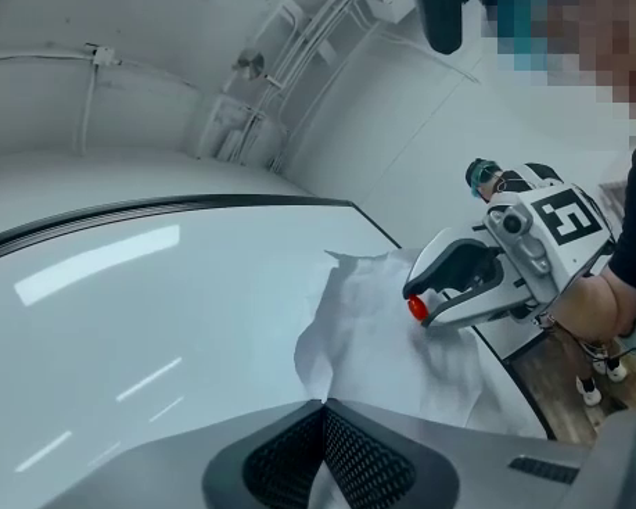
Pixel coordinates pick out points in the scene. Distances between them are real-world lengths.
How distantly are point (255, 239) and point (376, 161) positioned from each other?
1.984 metres

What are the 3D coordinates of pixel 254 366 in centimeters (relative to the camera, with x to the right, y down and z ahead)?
(-3.8, 6.5, 10.9)

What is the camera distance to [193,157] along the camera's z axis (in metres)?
1.469

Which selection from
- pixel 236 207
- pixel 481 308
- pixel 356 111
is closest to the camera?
pixel 481 308

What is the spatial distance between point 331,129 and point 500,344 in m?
2.611

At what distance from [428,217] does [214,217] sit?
74.62 inches

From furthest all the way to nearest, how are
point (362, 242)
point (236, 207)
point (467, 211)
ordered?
point (467, 211)
point (362, 242)
point (236, 207)

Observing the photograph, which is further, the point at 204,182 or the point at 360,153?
the point at 360,153

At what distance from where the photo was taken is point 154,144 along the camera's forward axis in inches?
48.75

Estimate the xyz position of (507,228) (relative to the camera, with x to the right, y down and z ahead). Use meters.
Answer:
(0.176, -0.032, 0.158)

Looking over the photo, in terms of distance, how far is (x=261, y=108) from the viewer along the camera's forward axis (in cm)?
164.9

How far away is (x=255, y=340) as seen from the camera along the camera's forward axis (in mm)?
120

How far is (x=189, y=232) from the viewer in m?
0.159

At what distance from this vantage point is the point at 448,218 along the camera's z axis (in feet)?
5.421

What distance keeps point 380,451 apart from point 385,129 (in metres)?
2.224

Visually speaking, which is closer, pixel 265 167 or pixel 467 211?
pixel 467 211

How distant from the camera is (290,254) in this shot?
0.212 metres

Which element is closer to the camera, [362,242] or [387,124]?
[362,242]

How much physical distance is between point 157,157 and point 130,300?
164.0 cm

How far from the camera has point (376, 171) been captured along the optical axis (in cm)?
190.1

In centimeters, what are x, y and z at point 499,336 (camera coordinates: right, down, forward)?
(163.3, 66.2, 141.0)

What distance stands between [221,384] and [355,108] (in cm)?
237.5

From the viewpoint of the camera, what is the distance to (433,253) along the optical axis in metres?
0.187
